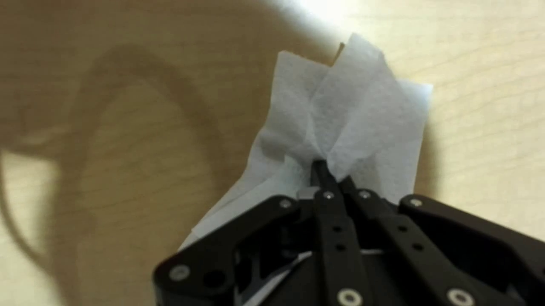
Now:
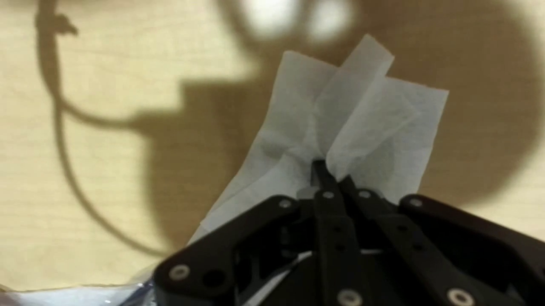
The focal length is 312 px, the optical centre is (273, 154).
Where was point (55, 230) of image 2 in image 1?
out of view
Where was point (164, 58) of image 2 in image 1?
hidden
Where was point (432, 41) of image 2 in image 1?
out of view
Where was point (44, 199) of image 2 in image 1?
out of view
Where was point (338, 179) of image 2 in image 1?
on the gripper
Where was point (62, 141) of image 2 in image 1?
hidden
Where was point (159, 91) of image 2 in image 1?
hidden
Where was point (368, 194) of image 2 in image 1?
on the gripper
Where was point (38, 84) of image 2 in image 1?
hidden
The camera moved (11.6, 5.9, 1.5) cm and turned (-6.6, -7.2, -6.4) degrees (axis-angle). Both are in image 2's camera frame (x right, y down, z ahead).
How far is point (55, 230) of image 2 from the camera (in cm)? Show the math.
Same point in image 1: out of view, so can't triangulate
Depth by eye ≈ 20.2 cm
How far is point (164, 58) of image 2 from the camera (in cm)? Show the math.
Same point in image 1: hidden, so can't triangulate
Depth by eye ≈ 15.9 cm
